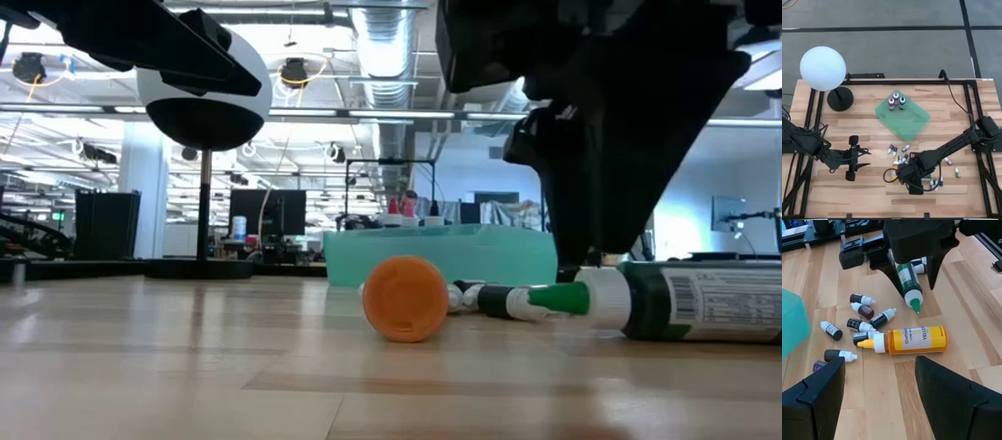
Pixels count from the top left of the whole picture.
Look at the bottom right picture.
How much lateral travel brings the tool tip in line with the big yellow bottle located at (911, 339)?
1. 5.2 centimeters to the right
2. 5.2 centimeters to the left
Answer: 1.
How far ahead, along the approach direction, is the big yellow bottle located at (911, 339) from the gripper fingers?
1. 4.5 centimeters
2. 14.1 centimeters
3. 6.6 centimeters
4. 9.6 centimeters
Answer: 2.
